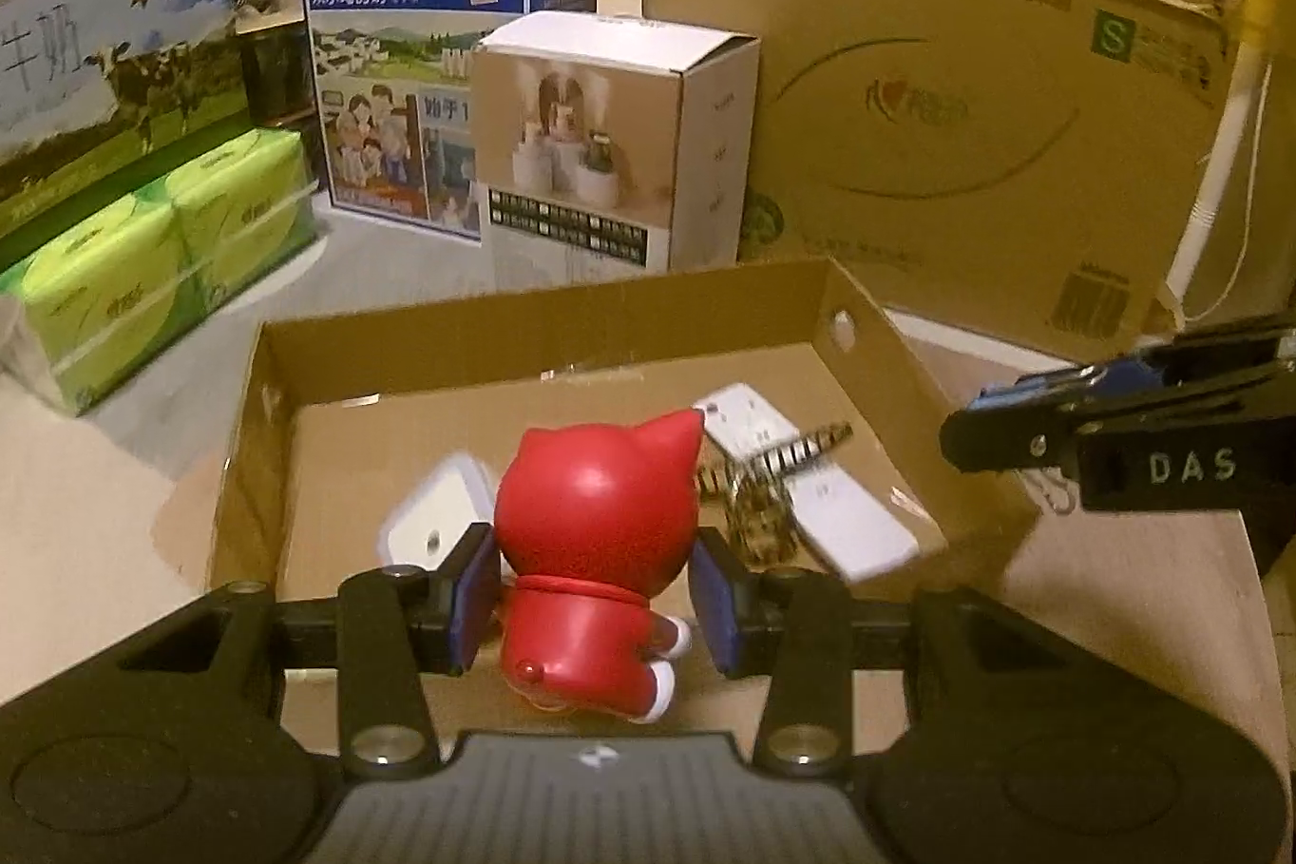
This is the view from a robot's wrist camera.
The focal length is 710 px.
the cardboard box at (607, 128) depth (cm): 35.1
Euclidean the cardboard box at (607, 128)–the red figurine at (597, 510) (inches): 10.5
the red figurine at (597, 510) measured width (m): 0.036
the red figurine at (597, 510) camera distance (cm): 13.2
